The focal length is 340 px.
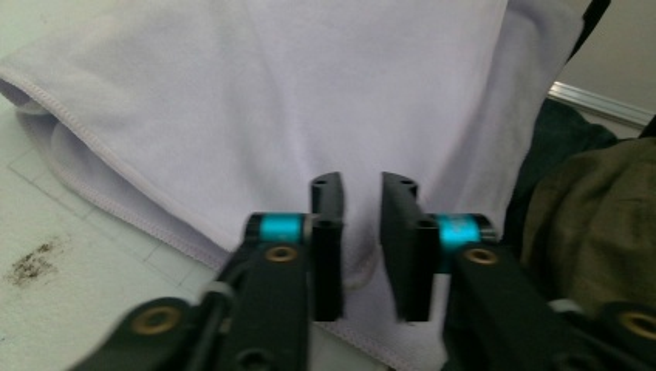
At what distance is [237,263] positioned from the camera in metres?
0.072

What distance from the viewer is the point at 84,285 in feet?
0.513

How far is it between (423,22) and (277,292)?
0.165 meters

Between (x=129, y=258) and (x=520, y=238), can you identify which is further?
(x=520, y=238)

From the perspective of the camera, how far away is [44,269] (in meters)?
0.161

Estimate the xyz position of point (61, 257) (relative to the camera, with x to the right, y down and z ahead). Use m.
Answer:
(-0.132, 0.036, 0.165)

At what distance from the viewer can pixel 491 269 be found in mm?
66

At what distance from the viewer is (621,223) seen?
0.213 m

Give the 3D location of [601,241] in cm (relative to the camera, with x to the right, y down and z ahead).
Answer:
(17.5, 3.7, 21.2)

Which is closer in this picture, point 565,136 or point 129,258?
point 129,258

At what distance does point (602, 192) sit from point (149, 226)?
0.323m

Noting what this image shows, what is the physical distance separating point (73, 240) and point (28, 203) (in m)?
0.041

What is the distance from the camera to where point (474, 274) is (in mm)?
65

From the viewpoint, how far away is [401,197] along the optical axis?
9.1 centimetres

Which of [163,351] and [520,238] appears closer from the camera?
[163,351]

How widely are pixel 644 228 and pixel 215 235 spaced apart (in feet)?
0.804

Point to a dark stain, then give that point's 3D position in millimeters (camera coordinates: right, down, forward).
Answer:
[30, 268], at (-144, 41, 162)

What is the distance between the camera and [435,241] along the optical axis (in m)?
0.078
